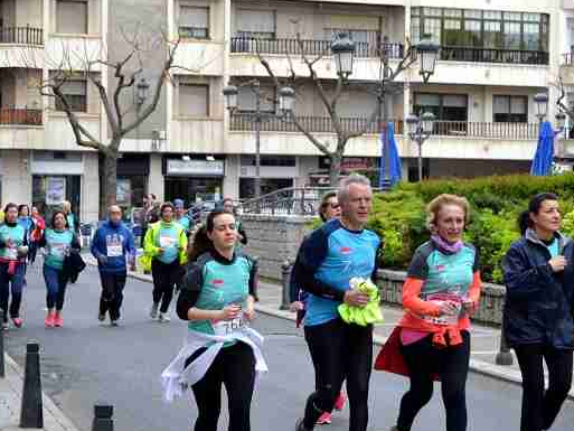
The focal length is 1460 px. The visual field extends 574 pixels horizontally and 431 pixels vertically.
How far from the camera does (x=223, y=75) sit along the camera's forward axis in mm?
59031

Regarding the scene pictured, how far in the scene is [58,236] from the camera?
67.1ft

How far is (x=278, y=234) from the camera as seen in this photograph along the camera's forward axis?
3341cm

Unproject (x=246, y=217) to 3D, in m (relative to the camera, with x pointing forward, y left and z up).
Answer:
(36.01, 0.99, -0.06)

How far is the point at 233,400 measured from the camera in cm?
837

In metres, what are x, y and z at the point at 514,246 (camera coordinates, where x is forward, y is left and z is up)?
(9.53, -1.48, -0.20)

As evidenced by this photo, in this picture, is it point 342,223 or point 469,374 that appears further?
point 469,374

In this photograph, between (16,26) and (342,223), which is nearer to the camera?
(342,223)

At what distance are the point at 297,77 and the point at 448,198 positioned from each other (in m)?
50.5

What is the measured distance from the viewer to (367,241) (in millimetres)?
9168

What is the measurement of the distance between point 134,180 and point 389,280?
117ft

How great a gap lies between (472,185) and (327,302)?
16.4 m

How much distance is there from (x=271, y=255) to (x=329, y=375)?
24892 mm

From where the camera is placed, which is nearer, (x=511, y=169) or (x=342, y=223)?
(x=342, y=223)

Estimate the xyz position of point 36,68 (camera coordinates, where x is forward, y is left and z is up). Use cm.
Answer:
(5776, 989, 578)

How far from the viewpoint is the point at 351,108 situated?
60.6 m

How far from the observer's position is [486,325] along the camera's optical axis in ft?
69.1

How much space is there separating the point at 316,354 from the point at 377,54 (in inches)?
2068

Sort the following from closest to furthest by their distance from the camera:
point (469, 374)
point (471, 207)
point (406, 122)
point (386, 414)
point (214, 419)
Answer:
point (214, 419) < point (386, 414) < point (469, 374) < point (471, 207) < point (406, 122)

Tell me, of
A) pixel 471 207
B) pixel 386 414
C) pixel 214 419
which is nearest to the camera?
pixel 214 419

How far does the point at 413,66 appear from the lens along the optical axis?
6084 cm

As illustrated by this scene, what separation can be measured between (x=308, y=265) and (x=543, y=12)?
5502cm

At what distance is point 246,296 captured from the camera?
28.2 feet
